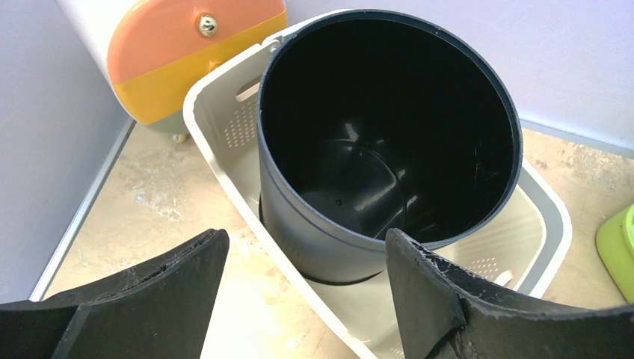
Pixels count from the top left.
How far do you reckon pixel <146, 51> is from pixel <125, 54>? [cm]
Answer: Roughly 1.9 centimetres.
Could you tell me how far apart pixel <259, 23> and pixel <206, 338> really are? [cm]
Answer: Roughly 40.0 centimetres.
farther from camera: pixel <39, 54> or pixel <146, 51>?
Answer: Pixel <39, 54>.
